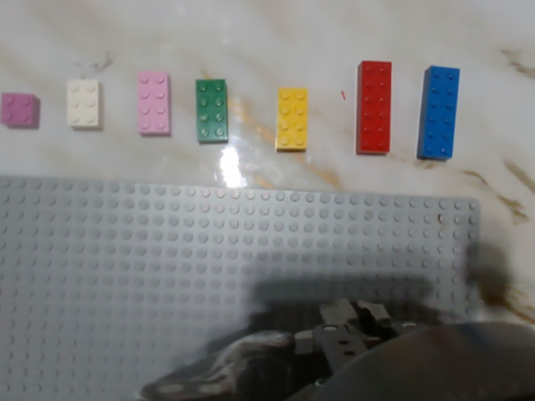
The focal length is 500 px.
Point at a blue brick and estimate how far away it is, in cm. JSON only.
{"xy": [439, 101], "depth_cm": 27.0}
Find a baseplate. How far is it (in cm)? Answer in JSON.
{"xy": [79, 282], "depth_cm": 26.4}
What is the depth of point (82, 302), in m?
0.264
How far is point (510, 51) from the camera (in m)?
0.284
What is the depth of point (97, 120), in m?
0.263
